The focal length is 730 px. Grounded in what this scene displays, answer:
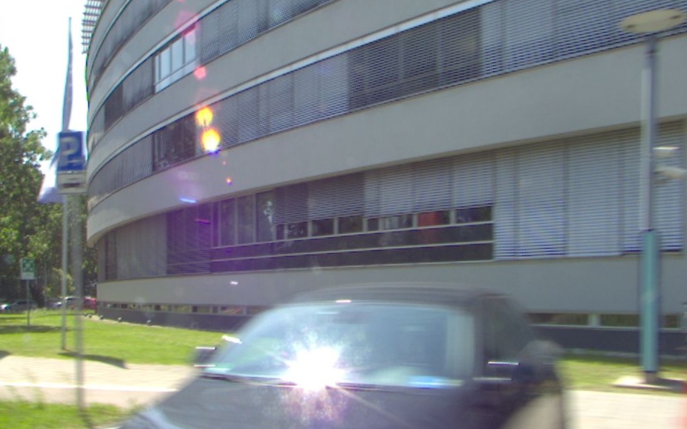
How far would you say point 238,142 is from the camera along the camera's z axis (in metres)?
25.4

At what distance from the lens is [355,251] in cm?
2178

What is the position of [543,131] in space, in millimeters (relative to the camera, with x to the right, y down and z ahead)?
(4403, -1756, 17313)

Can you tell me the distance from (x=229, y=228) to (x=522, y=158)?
493 inches

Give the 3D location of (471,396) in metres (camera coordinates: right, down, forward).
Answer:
(0.59, 0.82, 3.45)

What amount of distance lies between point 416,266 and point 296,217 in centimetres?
527

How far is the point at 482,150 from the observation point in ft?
60.8

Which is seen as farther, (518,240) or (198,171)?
(198,171)

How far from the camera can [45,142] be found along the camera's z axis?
97.6ft

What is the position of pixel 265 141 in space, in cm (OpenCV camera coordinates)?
(-260, -229, 2409)

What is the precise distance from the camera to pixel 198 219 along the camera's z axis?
28.7 metres

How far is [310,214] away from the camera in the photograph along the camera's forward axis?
2327cm

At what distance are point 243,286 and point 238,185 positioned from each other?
3435 millimetres

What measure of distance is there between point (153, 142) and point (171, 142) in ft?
6.40

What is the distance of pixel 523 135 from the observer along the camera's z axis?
1761 centimetres

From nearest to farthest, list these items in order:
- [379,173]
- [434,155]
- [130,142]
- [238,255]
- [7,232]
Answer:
[434,155]
[379,173]
[238,255]
[130,142]
[7,232]

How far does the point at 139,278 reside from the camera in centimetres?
3398

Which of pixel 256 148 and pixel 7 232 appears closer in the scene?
pixel 256 148

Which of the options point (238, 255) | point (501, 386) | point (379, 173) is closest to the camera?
point (501, 386)

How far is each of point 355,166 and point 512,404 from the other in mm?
17452

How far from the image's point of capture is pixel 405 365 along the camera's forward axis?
545cm

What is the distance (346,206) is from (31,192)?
14.7 meters

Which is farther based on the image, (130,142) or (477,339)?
(130,142)
